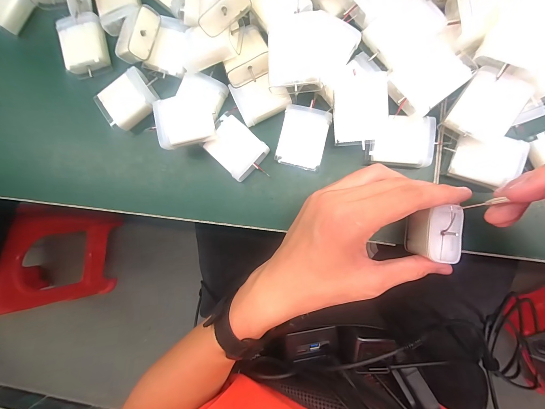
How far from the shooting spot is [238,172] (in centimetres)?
23.4

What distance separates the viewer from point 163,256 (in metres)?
1.066

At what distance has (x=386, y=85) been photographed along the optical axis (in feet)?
0.660

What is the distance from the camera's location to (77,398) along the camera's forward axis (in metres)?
1.071

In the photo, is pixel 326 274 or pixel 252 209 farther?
pixel 252 209

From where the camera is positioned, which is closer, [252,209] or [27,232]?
[252,209]

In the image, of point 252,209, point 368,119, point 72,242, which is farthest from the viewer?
point 72,242

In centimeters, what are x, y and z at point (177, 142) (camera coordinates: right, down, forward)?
(-8.3, -5.4, 22.5)

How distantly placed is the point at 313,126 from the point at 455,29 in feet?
0.413

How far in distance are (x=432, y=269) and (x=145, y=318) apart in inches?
44.71

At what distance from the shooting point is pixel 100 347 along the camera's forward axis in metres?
1.095

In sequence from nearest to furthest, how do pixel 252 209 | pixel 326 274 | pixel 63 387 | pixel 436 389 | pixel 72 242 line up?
pixel 326 274 → pixel 252 209 → pixel 436 389 → pixel 72 242 → pixel 63 387

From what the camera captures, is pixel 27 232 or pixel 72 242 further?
pixel 72 242

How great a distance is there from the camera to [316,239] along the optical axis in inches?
7.10

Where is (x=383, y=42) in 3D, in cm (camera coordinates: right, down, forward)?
(8.9, -13.0, 20.8)

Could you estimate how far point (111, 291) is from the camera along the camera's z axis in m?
1.009

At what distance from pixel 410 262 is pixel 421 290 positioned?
0.235 m

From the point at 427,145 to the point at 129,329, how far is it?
1.239 meters

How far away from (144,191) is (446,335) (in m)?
0.431

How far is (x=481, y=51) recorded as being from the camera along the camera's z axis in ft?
0.626

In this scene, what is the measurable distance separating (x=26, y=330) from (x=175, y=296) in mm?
557

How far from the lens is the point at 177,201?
0.847ft

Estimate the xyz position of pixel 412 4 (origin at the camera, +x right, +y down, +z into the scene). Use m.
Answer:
(0.107, -0.153, 0.198)
